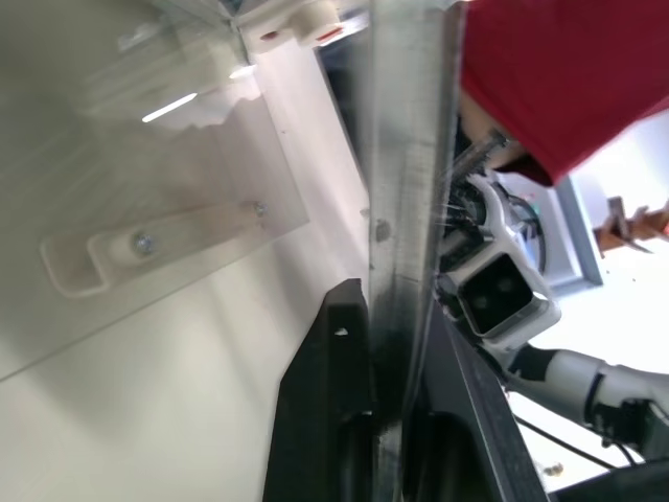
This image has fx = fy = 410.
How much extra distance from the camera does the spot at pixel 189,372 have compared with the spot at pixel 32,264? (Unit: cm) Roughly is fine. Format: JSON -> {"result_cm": 6}
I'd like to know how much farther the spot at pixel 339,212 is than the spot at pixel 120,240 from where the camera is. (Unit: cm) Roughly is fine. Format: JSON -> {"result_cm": 34}
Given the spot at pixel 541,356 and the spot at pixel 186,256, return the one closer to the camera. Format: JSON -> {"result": "spot at pixel 186,256"}
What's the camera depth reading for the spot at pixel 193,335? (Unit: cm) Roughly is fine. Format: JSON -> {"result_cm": 20}
